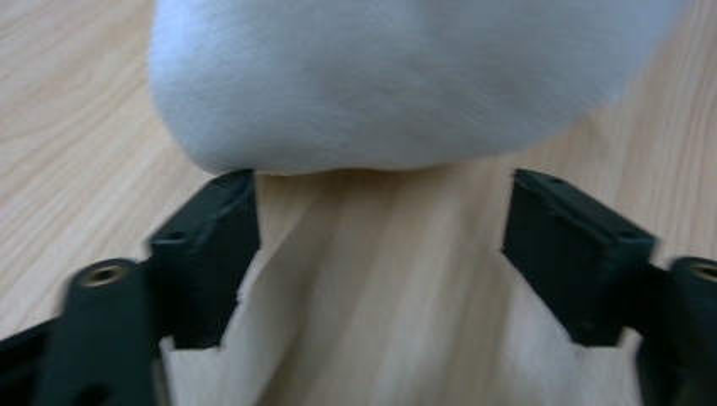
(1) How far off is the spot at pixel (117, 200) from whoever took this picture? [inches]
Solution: 4.6 in
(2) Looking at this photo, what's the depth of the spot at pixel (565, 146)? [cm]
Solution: 13.4 cm
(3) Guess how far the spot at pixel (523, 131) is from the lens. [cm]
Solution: 9.4 cm
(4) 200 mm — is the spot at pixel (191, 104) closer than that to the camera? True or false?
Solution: true
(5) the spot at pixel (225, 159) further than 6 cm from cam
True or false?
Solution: true
